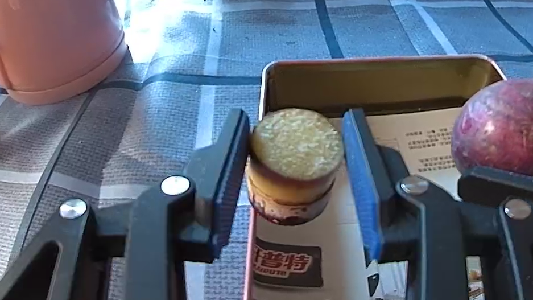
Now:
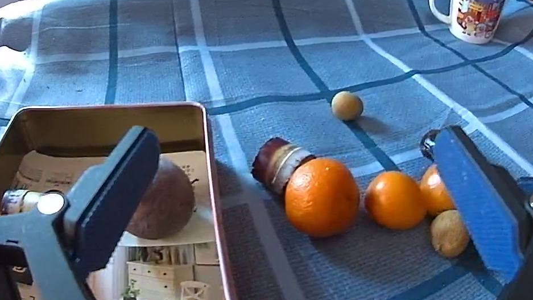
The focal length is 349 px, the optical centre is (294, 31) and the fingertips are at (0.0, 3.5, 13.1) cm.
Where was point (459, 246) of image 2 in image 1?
out of view
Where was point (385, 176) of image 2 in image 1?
out of view
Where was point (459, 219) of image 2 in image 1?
out of view
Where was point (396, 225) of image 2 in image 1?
out of view
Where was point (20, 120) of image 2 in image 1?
[269, 76]
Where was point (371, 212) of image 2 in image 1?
out of view
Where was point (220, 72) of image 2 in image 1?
[445, 28]
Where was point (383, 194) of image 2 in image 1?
out of view
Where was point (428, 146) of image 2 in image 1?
out of view
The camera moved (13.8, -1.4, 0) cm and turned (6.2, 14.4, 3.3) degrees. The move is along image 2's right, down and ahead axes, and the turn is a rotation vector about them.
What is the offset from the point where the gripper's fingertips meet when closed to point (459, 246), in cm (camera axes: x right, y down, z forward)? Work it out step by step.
In image 1: out of view, so can't triangulate
Estimated depth ≈ 15.8 cm
Right of the camera ≈ 9.6 cm
Down from the camera ≈ 12.5 cm
From the fingertips = (right, down, depth) - fingertips = (9.6, 12.5, 15.8) - (0.0, 3.5, 13.1) = (9.6, 9.0, 2.7) cm
Is that point where the fingertips would close? no
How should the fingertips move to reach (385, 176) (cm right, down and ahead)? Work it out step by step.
In image 1: out of view, so can't triangulate
Estimated depth ≈ 19.8 cm
Right of the camera ≈ 5.7 cm
Down from the camera ≈ 9.0 cm
From the fingertips = (right, down, depth) - fingertips = (5.7, 9.0, 19.8) - (0.0, 3.5, 13.1) = (5.7, 5.5, 6.7) cm
Is that point where the fingertips would close? no
